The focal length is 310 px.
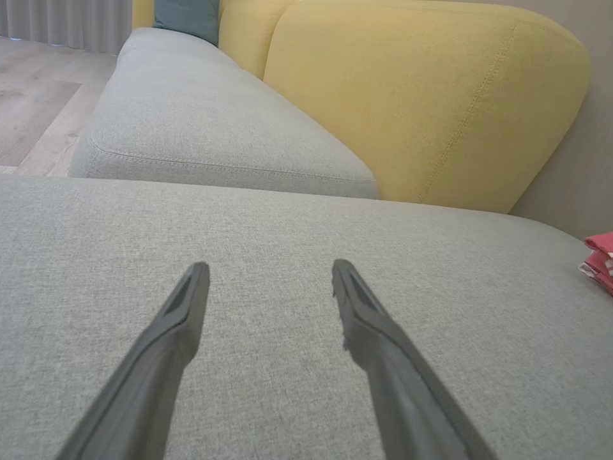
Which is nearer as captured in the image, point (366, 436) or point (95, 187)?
point (366, 436)

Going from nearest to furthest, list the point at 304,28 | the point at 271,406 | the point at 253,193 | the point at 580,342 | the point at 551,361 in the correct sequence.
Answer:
the point at 271,406
the point at 551,361
the point at 580,342
the point at 253,193
the point at 304,28

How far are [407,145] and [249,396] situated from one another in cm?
62.2

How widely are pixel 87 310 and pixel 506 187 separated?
30.44 inches

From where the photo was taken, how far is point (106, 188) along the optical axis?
280mm

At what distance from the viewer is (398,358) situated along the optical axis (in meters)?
0.07

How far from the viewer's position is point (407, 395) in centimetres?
6.3

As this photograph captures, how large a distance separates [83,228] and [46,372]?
0.12 meters

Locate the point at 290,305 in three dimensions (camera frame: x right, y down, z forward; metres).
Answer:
(-0.010, 0.049, 0.199)

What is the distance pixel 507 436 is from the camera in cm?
17.0

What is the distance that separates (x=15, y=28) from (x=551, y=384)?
12.871 ft

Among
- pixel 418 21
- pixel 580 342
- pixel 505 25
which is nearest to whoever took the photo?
pixel 580 342

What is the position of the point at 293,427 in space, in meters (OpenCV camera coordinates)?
(-0.006, 0.090, 0.138)

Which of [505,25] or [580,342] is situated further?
[505,25]

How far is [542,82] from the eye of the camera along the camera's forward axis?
57.4cm

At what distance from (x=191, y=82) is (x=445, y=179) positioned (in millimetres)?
632

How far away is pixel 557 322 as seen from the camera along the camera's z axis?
0.28 metres

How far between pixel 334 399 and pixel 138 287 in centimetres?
12.7

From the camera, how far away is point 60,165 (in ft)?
3.09

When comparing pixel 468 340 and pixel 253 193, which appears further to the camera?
pixel 253 193

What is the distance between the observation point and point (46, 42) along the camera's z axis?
2.53 metres

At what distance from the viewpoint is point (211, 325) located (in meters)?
0.17

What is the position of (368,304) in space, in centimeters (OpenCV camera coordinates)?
(1.6, 2.0, 8.5)
